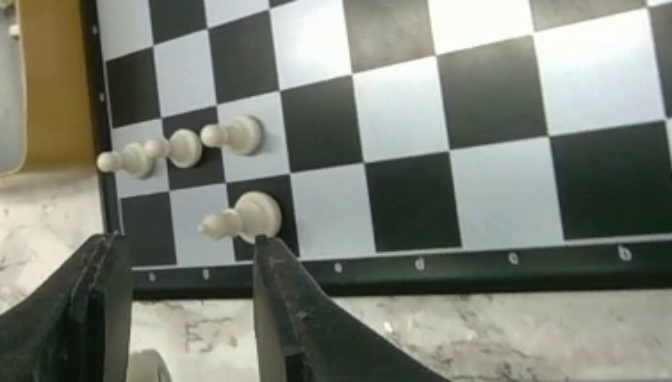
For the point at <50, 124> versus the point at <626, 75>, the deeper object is the point at <50, 124>.
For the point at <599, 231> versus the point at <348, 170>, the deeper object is the point at <348, 170>.
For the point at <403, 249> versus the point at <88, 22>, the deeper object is the point at <88, 22>.
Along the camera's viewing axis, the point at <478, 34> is 25.1 centimeters out.
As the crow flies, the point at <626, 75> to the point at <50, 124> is 23.0 centimeters.
